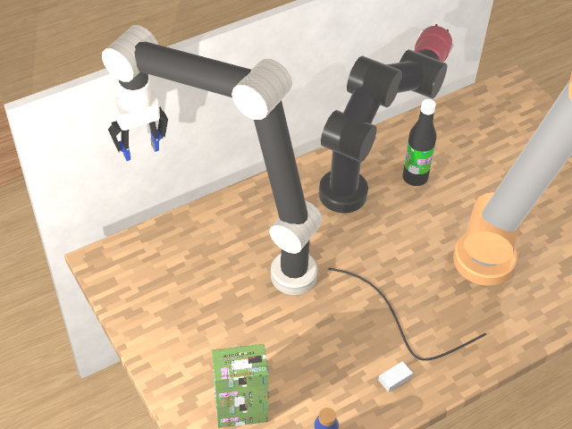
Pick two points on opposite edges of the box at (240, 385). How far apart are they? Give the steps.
Physical size ≈ 9.5 cm
Opposite edges: (214, 388), (268, 382)
Size in the image = √((268 - 214)² + (388 - 382)²) = 54 px
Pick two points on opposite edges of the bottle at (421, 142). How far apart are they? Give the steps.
Physical size ≈ 5.7 cm
Opposite edges: (409, 140), (434, 144)
Size in the image = √((434 - 409)² + (144 - 140)²) = 25 px
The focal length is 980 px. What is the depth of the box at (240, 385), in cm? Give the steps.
Distance = focal length × physical size / size in the image = 980 × 9.5 / 54 = 172.4 cm
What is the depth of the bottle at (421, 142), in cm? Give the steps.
Distance = focal length × physical size / size in the image = 980 × 5.7 / 25 = 223.4 cm
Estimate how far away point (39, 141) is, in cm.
204.1
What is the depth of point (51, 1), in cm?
379.2
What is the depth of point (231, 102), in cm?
226.9
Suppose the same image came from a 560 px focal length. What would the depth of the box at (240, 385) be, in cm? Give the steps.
Distance = focal length × physical size / size in the image = 560 × 9.5 / 54 = 98.5 cm
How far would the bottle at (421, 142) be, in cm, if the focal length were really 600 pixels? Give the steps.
Distance = focal length × physical size / size in the image = 600 × 5.7 / 25 = 136.8 cm
